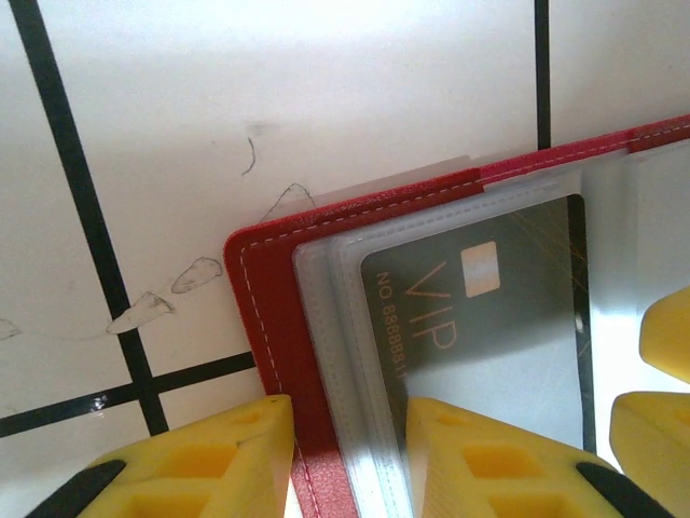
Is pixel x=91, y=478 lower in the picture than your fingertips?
yes
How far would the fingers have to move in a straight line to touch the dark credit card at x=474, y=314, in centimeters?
about 3.6 cm
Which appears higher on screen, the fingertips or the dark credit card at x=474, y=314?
the dark credit card at x=474, y=314
